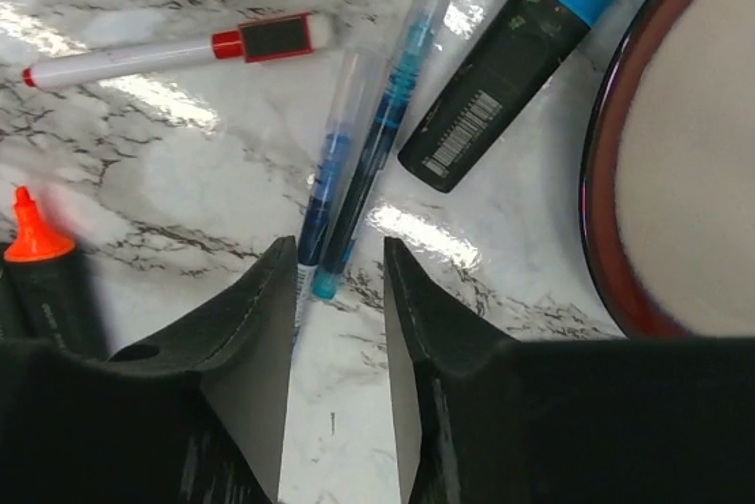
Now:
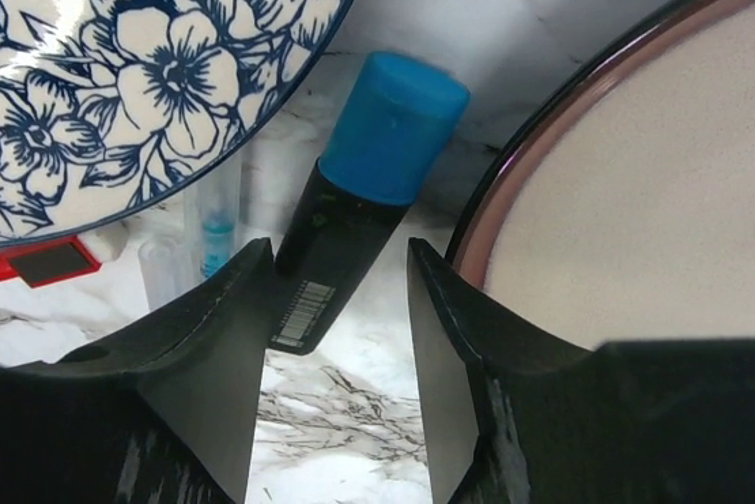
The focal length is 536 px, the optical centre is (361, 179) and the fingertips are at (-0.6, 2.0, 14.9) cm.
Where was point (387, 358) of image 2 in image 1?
[508, 239]
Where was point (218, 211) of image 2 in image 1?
[429, 14]
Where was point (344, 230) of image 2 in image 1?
[535, 36]
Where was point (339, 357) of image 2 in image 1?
[465, 227]
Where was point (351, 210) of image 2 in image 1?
[548, 15]
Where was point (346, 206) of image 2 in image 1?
[545, 10]
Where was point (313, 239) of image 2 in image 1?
[504, 41]
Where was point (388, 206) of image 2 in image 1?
[578, 18]
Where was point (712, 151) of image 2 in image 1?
out of view
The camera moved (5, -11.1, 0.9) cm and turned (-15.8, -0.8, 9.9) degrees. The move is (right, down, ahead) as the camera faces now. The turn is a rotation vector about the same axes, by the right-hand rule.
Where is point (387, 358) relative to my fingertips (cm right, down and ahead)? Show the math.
Match in image 1: (508, 239)
Lens distortion: small
Without the rotation = (508, 239) rotated by (15.8, 0.8, -9.9) degrees = (514, 63)
Disparity in y = 63 - 358 = -295 px
Pixels from centre = 63 - 179 = -116 px
Depth = (focal length * move down - pixels from centre * move ahead) / disparity = (536 * (-11.1) - (-116) * 0.9) / (-295) = (-5949.6 - (-104.4)) / (-295) = -5845.2 / (-295) = 19.8 cm
Right of the camera = (x - centre x) * depth / focal length = (387 - 361) * 19.8 / 536 = 1.0 cm
Down from the camera = (y - centre y) * depth / focal length = (358 - 179) * 19.8 / 536 = 6.6 cm
Offset = (right, down, depth) - fingertips = (1.0, 6.6, 19.8) - (-0.6, 2.0, 14.9) = (1.6, 4.6, 4.9) cm
Between the fingers? no
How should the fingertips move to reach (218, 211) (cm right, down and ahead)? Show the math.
Match in image 1: (429, 14)
Lens distortion: small
Without the rotation = (429, 14) rotated by (15.8, 0.8, -9.9) degrees = (399, -180)
Disparity in y = -180 - 211 = -391 px
Pixels from centre = -180 - 179 = -359 px
Depth = (focal length * move down - pixels from centre * move ahead) / disparity = (536 * (-11.1) - (-359) * 0.9) / (-391) = (-5949.6 - (-323.1)) / (-391) = -5626.5 / (-391) = 14.4 cm
Right of the camera = (x - centre x) * depth / focal length = (218 - 361) * 14.4 / 536 = -3.8 cm
Down from the camera = (y - centre y) * depth / focal length = (211 - 179) * 14.4 / 536 = 0.9 cm
Offset = (right, down, depth) - fingertips = (-3.8, 0.9, 14.4) - (-0.6, 2.0, 14.9) = (-3.2, -1.1, -0.5) cm
Between the fingers? maybe
